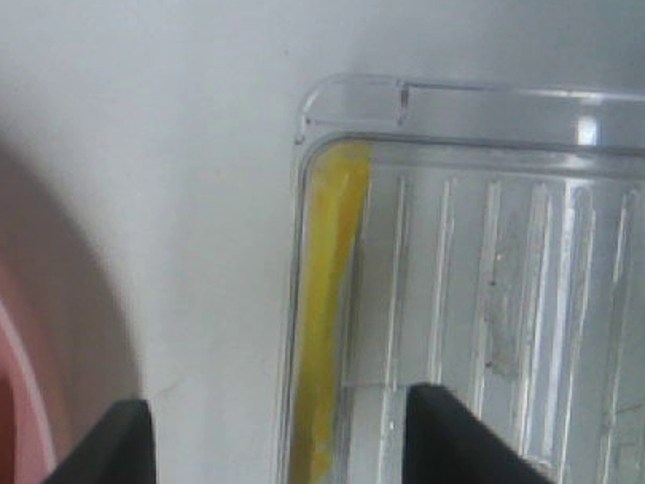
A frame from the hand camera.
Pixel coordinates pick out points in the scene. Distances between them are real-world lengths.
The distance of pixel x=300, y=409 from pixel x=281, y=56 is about 92 mm.
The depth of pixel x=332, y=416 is 210 mm.
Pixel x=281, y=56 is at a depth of 200 mm.
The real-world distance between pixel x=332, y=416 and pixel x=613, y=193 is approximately 91 mm.
